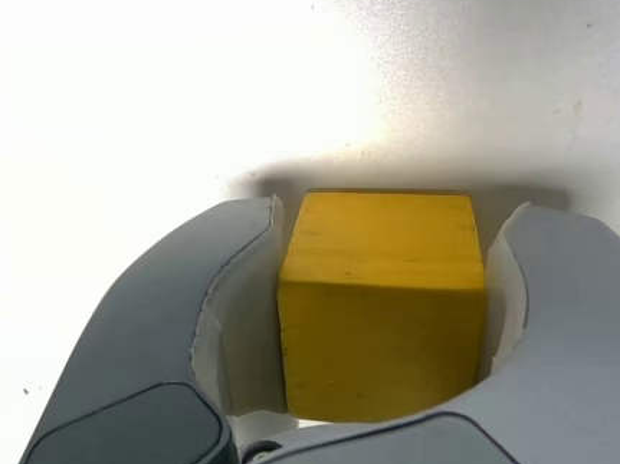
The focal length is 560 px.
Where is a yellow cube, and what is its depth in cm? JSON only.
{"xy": [381, 296], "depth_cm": 10.8}
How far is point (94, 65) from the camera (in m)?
0.14
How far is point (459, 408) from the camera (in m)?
0.06
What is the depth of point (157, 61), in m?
0.14
